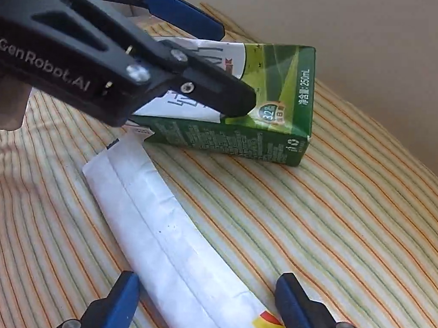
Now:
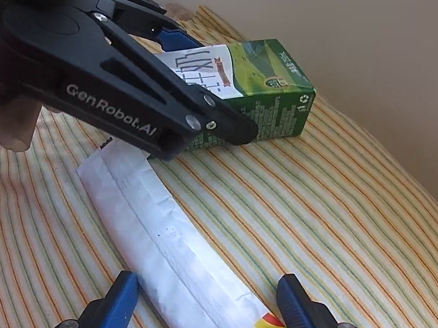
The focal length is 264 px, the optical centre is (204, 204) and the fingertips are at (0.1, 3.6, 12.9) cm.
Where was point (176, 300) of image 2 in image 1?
[174, 296]
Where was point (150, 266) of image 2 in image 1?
[150, 261]
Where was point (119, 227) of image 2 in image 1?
[122, 223]
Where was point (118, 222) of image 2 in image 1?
[121, 218]
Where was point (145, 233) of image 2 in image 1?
[147, 229]
